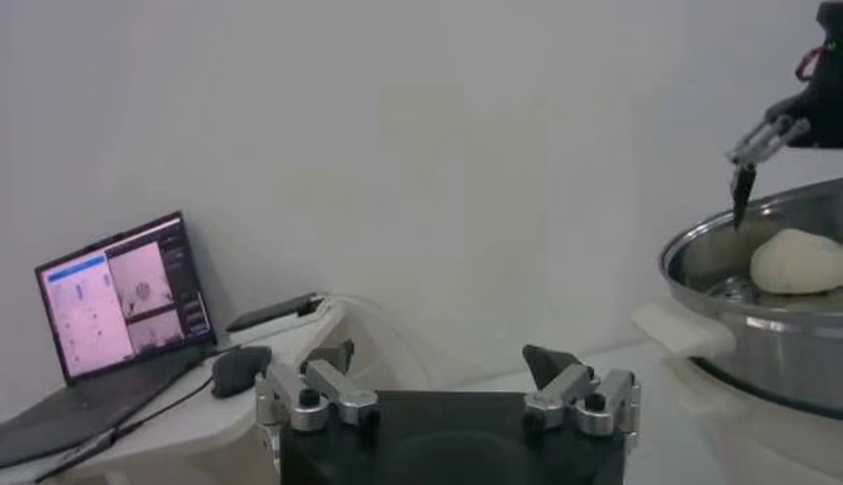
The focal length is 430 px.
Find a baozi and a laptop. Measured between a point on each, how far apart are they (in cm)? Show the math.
Baozi: pixel (796, 260), depth ~ 39.8 cm
Laptop: pixel (120, 297), depth ~ 79.6 cm
Gap across the image ~ 91.1 cm
Depth gap = 79.6 - 39.8 = 39.8 cm
Distance = sqrt(gap across the image**2 + depth gap**2) = sqrt(91.1**2 + 39.8**2) = 99.4 cm
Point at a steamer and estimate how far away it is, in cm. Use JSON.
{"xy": [764, 330], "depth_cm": 28.1}
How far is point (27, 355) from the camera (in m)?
0.94
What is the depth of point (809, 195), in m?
0.44
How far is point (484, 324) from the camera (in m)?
0.73
